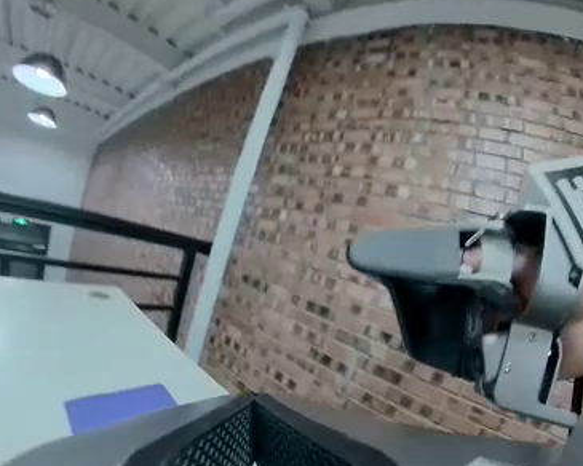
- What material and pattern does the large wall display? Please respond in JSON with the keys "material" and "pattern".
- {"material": "brick", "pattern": "rows of rectangular bricks in mixed light and dark tones"}
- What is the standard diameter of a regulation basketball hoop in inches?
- 18 inches
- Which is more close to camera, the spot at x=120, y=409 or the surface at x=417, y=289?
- the surface at x=417, y=289
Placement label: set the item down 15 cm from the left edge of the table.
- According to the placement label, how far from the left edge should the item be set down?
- 15 cm
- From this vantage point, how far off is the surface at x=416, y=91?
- 101.2 cm
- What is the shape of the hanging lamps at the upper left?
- Dome-shaped
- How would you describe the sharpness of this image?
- Slightly blurry and soft
